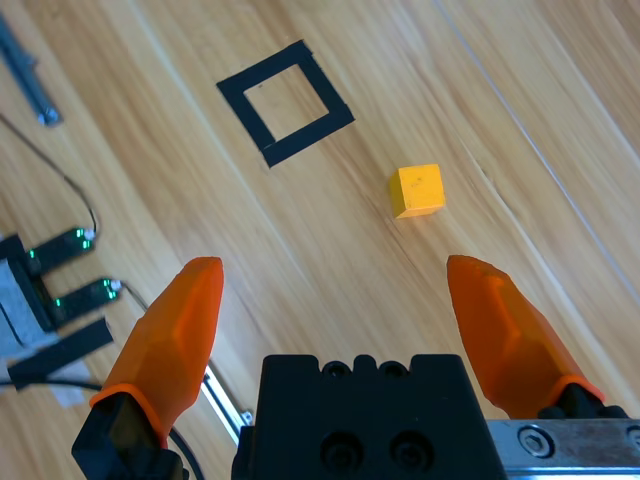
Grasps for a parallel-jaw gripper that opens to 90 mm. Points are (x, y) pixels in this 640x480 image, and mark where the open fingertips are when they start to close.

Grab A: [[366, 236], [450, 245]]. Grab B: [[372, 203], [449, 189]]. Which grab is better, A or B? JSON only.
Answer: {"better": "B", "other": "misses"}

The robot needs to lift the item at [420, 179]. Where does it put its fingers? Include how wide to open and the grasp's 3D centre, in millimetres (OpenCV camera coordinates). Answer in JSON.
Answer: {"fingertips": [[370, 196], [449, 192]], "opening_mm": 82, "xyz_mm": [90, -53, 388]}

